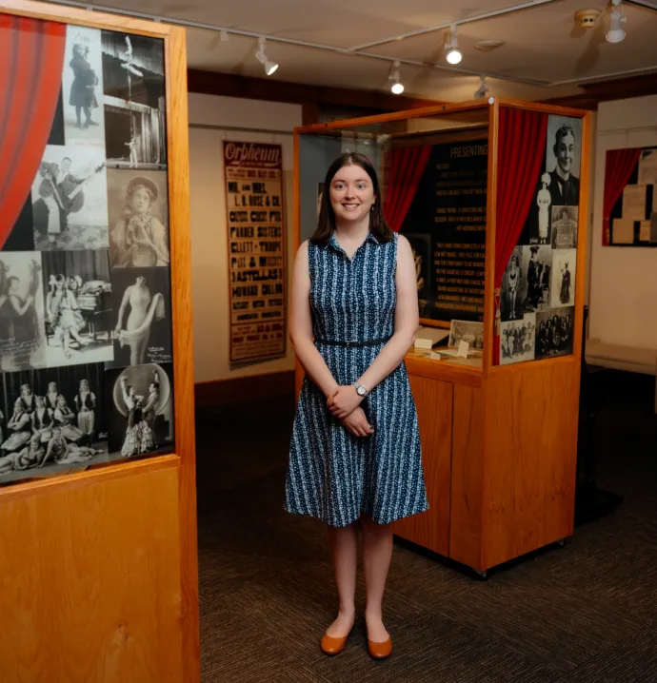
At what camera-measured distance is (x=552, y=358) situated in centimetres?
334

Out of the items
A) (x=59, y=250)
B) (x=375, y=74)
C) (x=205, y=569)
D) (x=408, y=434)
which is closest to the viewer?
(x=59, y=250)

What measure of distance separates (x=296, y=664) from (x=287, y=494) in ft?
1.85

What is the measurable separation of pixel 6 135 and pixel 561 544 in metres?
2.91

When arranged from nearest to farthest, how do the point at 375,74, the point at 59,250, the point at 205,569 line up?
1. the point at 59,250
2. the point at 205,569
3. the point at 375,74

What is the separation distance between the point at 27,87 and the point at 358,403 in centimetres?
128

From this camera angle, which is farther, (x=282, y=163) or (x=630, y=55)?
(x=282, y=163)

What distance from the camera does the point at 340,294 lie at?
2420mm

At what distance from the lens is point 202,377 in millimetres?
6195

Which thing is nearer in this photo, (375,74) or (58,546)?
(58,546)

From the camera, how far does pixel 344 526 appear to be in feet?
8.15

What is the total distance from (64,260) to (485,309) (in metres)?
1.80

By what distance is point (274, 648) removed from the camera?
2646 mm

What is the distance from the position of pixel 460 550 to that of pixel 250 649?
1030mm

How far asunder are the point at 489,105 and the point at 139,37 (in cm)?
156

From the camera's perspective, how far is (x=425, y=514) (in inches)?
133

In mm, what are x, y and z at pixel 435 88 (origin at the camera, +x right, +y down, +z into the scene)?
(944, -2228, 6758)

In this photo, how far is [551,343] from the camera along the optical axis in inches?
131

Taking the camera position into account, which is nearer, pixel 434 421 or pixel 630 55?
pixel 434 421

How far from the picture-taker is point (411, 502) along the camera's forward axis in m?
2.51

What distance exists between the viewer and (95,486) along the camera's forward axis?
5.97ft

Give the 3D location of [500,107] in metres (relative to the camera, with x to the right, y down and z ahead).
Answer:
(0.65, -0.89, 2.92)

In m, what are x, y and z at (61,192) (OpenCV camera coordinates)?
(-0.59, -0.33, 1.69)
